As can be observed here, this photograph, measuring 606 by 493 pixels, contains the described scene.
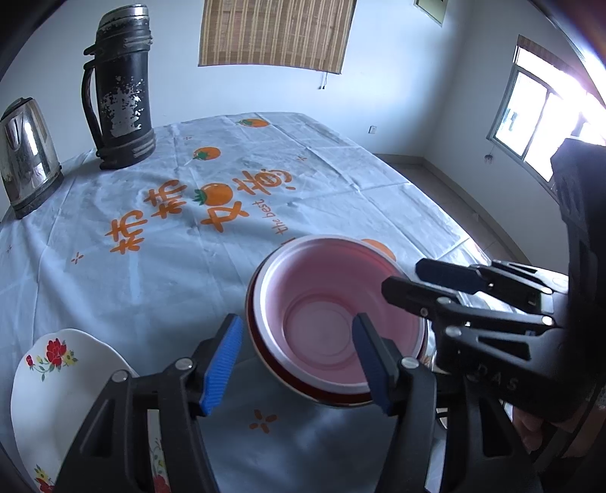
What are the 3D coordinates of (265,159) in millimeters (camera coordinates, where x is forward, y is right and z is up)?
(383, -55, 178)

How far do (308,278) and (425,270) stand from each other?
0.09 meters

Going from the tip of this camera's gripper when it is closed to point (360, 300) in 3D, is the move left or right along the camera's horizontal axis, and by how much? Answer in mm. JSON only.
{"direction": "right", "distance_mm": 53}

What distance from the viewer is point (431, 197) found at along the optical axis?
2.22 meters

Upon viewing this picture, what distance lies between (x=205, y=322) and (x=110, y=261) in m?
0.14

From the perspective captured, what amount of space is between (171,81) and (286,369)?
1.77 meters

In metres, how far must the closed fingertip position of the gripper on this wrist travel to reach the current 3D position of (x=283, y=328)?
0.04

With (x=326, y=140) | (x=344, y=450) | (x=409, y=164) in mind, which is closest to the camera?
(x=344, y=450)

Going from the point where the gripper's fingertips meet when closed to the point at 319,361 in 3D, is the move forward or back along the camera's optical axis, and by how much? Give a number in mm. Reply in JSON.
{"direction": "forward", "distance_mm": 32}

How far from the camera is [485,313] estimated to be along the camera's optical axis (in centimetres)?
7.8

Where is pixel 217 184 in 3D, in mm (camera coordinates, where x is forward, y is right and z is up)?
(313, -115, 110)

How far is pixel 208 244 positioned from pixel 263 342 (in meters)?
0.15

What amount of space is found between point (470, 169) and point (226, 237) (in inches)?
128.99

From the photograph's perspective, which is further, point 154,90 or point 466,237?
point 154,90

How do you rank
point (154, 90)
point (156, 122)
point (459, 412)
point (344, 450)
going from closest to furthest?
point (459, 412) → point (344, 450) → point (154, 90) → point (156, 122)

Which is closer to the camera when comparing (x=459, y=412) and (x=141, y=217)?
(x=459, y=412)

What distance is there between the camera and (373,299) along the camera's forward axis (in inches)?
6.94

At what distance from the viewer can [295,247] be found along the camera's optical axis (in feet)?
0.54

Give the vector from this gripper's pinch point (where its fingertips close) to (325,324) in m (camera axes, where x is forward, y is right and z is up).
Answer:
(0.051, 0.024, -0.018)

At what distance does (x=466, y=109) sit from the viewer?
1900mm

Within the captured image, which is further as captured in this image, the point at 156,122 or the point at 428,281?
the point at 156,122

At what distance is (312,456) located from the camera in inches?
4.84

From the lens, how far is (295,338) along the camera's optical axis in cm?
17.2

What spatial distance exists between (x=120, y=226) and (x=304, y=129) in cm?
49.0

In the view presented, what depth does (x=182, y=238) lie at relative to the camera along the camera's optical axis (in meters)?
0.24

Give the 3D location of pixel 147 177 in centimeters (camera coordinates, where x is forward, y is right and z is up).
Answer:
(30.6, -24.2, 13.4)

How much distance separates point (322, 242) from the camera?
0.17m
